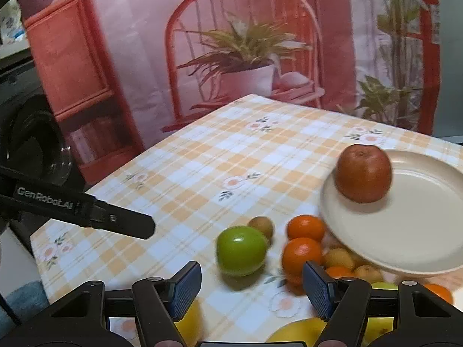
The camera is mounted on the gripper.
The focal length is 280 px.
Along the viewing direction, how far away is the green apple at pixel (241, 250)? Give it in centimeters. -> 23 centimeters
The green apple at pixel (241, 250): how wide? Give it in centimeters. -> 4 centimeters
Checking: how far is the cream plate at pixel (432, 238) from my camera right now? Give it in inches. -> 9 inches
